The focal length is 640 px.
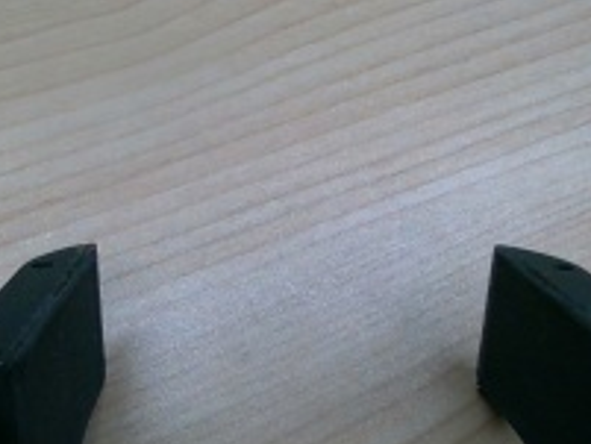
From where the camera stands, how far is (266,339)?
11.0 cm

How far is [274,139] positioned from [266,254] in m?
0.028

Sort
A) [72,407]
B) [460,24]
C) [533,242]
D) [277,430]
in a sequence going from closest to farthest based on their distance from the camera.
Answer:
[72,407] → [277,430] → [533,242] → [460,24]

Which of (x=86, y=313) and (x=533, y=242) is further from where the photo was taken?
(x=533, y=242)

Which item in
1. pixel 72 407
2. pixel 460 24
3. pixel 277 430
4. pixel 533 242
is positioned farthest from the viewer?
pixel 460 24

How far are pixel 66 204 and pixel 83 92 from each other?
0.029 metres

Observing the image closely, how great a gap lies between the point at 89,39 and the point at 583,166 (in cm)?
11.1

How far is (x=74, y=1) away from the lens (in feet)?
0.500

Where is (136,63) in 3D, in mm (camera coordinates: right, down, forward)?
(-36, -36, 143)

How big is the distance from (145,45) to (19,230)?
54mm

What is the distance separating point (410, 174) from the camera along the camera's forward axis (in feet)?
0.435

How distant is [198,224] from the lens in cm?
12.2

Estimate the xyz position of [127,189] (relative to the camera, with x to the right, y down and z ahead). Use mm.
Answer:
(-33, -6, 125)

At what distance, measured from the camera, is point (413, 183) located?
13.1cm

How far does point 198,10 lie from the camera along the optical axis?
15.4 centimetres

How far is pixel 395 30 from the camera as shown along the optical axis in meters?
0.155

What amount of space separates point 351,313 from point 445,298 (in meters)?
0.018

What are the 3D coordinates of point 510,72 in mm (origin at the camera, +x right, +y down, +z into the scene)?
(47, -33, 150)

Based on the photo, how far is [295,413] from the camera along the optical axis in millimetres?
104

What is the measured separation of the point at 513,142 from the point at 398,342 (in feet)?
0.176

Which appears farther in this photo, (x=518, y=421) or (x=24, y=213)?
(x=24, y=213)

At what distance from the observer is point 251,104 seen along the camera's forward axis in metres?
0.139

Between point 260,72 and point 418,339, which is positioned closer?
point 418,339
